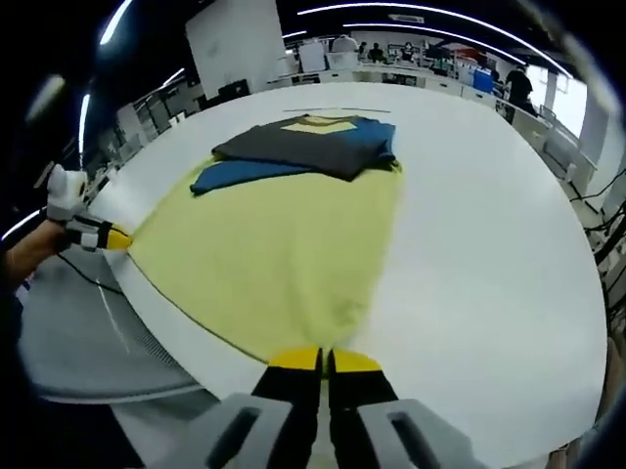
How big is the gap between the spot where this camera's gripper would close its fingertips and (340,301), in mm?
24

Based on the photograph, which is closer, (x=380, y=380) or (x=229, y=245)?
(x=380, y=380)

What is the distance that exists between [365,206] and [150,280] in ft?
0.85

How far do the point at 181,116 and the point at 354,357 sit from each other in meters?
1.98

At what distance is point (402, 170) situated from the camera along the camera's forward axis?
0.23m

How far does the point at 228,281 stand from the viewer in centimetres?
16.0

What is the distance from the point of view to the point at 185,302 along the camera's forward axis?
157mm

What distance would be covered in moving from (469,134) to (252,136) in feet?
1.51

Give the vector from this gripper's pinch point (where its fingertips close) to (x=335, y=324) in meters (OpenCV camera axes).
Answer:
(-0.002, -0.007, 0.001)

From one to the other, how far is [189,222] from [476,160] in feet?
1.43

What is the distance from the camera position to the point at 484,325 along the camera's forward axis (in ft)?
0.36

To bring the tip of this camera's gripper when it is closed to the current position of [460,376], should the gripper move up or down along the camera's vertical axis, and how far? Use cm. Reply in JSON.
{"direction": "down", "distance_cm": 2.8}

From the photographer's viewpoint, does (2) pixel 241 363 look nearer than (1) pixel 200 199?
Yes

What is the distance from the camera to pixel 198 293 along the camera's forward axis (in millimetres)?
160

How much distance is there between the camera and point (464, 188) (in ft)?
0.66

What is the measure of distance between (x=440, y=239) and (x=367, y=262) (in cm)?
7.3

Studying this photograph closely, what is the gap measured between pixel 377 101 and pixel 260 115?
351mm

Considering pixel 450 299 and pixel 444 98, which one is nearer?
pixel 450 299

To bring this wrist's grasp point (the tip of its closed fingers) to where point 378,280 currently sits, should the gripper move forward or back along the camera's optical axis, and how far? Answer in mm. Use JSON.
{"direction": "forward", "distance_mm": 22}

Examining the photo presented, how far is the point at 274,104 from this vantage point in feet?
1.95

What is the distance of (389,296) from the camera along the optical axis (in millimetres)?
141

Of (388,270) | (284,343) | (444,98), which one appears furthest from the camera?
(444,98)

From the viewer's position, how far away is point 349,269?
0.15 meters

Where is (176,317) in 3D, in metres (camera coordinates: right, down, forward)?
(-0.138, 0.062, 0.153)

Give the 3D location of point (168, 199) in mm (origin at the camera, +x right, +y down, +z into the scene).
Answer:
(-268, -91, 279)

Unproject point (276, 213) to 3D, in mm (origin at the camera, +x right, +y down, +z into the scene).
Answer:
(-45, -37, 195)

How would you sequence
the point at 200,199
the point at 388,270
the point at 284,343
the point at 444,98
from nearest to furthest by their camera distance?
the point at 284,343 → the point at 388,270 → the point at 200,199 → the point at 444,98
